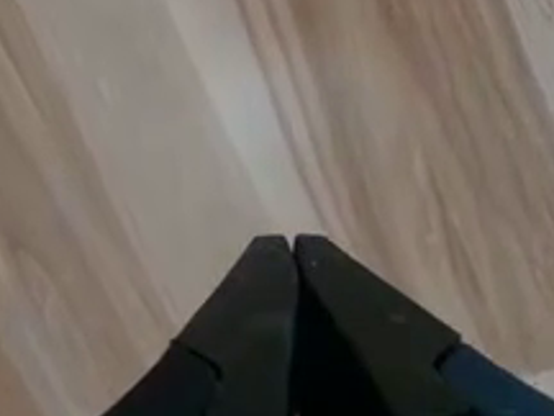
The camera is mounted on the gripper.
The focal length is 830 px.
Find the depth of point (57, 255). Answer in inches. approx. 9.2 inches
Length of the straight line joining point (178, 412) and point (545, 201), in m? approx. 0.176 meters
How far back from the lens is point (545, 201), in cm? approx. 22.1 centimeters
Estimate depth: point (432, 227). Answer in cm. approx. 22.5 centimeters
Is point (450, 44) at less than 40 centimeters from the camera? yes
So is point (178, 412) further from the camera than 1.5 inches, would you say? yes
